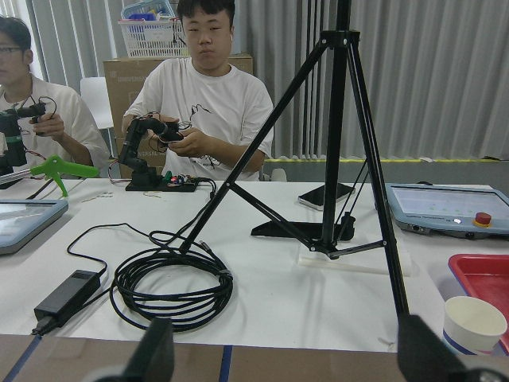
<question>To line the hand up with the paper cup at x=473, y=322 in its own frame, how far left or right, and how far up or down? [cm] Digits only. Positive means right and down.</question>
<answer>26.0, 14.1</answer>
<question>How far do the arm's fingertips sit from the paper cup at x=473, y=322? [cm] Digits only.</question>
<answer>41.5</answer>
